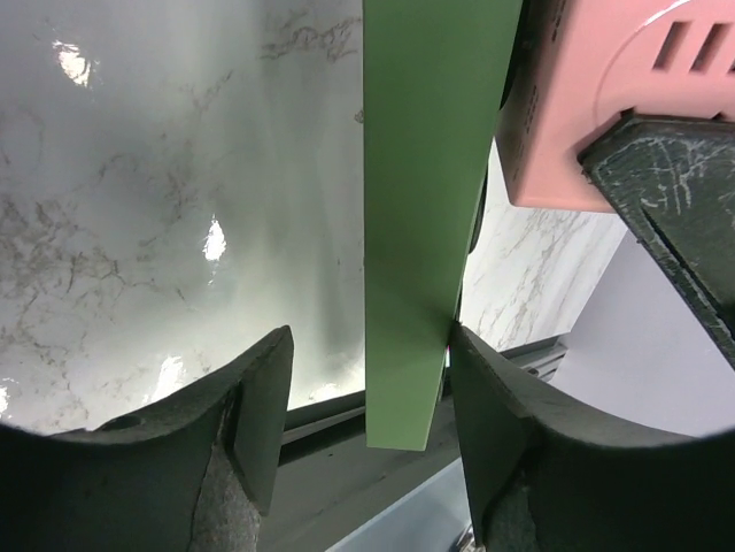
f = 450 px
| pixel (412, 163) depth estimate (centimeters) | 9.8 |
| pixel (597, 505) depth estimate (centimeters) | 5.5 |
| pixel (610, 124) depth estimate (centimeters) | 8.4 |
